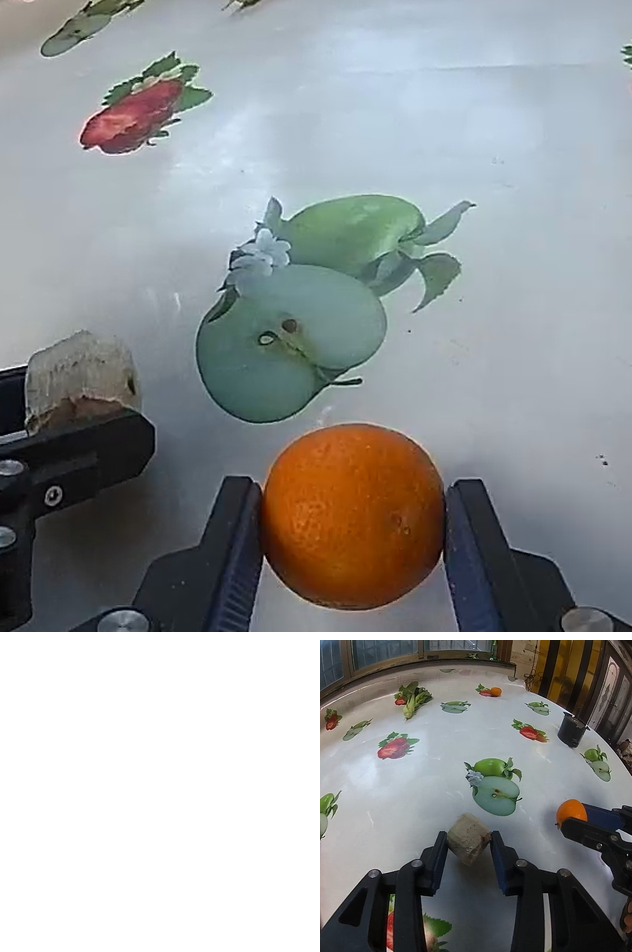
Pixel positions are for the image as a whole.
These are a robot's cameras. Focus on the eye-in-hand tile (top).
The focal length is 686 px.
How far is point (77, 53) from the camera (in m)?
0.411
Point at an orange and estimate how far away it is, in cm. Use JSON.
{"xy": [354, 519], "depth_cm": 11.2}
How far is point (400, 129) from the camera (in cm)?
25.6
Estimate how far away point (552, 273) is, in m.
0.195
